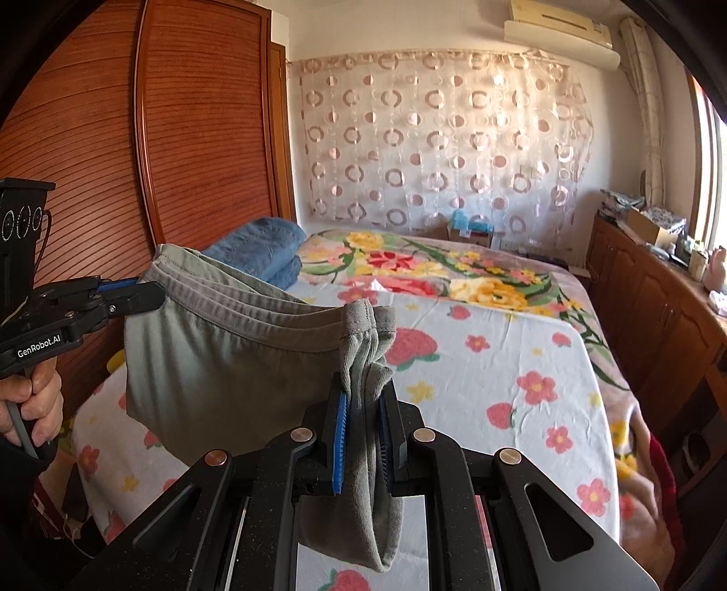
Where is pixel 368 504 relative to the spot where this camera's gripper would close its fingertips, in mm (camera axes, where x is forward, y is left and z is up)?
(-32, -2, -37)

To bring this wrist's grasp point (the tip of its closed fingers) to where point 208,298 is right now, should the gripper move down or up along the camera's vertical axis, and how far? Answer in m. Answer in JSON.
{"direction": "up", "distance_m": 0.047}

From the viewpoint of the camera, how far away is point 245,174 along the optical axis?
3.531 feet

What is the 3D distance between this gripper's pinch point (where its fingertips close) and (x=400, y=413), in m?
0.04

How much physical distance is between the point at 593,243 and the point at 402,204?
1.47 meters

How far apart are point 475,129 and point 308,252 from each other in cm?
139.4

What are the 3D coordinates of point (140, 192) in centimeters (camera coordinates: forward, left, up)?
(66.0, 68.7, 38.6)

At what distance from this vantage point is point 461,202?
1887mm

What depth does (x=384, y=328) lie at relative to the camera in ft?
0.42

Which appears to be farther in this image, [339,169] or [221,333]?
[339,169]

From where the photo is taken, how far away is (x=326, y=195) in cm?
219.9

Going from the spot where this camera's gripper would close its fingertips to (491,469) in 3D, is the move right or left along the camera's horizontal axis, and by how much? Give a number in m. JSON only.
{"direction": "right", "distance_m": 0.035}

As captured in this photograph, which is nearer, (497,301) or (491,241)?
(497,301)

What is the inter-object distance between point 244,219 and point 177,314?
1.14 metres

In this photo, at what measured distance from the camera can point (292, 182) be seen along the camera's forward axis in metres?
2.22

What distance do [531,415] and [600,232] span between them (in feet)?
6.57

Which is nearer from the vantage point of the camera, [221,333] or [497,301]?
[221,333]

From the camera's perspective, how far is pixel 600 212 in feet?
4.71

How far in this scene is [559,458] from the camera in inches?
8.50

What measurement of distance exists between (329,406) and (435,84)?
2.15 metres

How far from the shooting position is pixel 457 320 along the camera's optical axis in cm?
40.6

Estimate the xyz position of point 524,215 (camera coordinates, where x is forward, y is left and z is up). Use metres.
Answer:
(1.741, -1.145, 0.706)

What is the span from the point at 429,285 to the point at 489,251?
0.56 metres

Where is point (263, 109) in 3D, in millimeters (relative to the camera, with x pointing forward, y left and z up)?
(1025, 439, 930)

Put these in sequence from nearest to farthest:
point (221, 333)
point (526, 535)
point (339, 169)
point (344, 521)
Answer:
1. point (526, 535)
2. point (344, 521)
3. point (221, 333)
4. point (339, 169)

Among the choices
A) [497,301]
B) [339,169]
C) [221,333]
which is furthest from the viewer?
[339,169]

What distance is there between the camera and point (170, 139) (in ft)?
2.25
